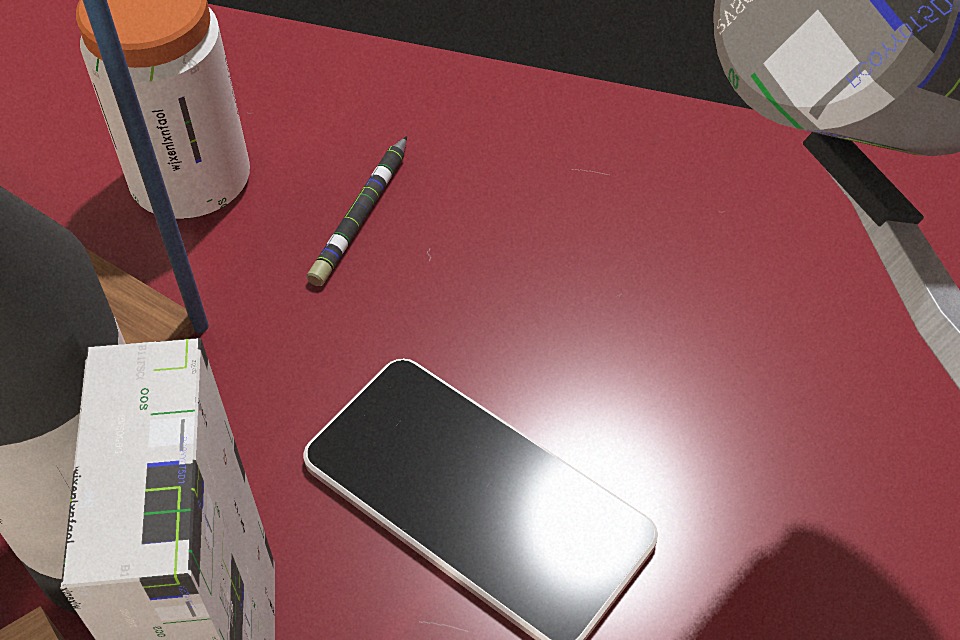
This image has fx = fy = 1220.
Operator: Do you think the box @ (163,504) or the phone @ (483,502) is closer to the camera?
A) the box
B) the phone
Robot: A)
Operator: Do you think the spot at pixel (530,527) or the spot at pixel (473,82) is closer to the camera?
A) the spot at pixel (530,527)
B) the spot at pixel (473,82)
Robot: A)
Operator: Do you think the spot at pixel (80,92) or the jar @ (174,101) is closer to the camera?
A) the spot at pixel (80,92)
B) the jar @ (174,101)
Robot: B)
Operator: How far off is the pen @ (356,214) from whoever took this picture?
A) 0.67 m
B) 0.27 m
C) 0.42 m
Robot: A)
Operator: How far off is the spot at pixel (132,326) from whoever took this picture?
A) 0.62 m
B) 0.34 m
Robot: A)
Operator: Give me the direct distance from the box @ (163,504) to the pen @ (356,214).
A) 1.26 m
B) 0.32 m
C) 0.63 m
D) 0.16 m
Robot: B)
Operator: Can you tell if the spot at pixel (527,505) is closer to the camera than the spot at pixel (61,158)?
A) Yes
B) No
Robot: A)
